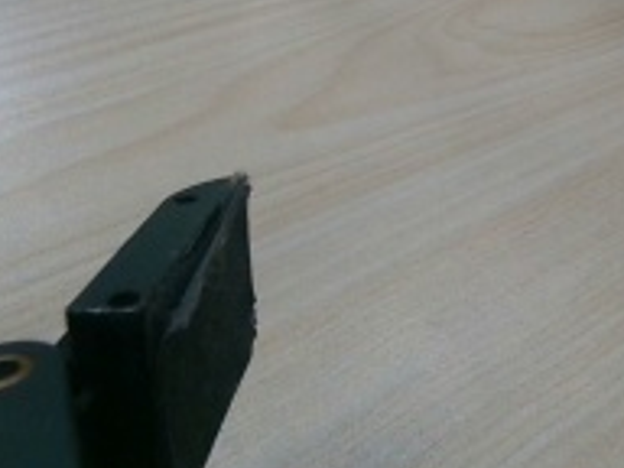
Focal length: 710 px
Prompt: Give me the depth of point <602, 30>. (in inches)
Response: Depth: 9.4 in.

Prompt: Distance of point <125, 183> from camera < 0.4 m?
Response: yes

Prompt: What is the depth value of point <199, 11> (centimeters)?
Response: Its depth is about 22.4 cm.

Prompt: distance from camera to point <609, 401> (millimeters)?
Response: About 144 mm from the camera.

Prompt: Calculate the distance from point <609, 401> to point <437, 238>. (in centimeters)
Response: Just about 5.3 cm.

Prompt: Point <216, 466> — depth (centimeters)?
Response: 13.2 cm from the camera.

